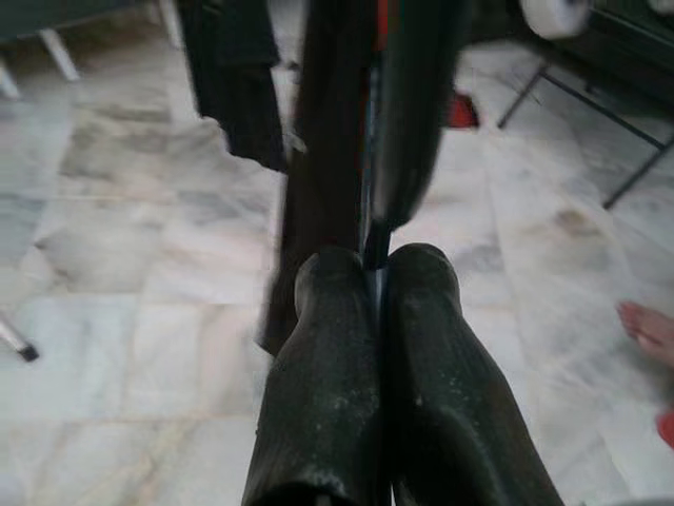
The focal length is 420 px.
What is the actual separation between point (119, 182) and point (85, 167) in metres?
0.132

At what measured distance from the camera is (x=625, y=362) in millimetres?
879

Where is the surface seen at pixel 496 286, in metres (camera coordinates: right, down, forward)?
(0.370, 0.074, 0.973)

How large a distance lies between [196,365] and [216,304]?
14.0 cm

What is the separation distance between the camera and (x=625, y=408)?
83.2 cm

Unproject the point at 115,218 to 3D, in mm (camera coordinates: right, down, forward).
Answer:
(-563, -90, 1071)

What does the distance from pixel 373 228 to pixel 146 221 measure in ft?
3.613

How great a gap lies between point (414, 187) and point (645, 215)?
4.264 feet

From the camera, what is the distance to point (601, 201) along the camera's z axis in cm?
112.7

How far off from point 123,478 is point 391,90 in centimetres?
88.1

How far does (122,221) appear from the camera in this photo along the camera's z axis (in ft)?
3.490

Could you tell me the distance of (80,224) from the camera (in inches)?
41.63

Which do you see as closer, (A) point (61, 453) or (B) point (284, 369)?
(B) point (284, 369)

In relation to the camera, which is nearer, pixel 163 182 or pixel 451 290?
pixel 451 290

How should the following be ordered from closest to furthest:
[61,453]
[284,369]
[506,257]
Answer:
[284,369]
[61,453]
[506,257]

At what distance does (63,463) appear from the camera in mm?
751

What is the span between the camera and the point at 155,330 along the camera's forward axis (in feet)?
2.930

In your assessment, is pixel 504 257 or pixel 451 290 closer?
pixel 451 290

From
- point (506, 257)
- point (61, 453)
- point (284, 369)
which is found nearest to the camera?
point (284, 369)

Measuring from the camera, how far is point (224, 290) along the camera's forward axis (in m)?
0.951

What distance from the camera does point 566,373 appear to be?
0.863m

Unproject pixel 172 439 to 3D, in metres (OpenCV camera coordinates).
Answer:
(-0.304, 0.342, 0.778)

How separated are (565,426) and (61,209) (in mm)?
1271
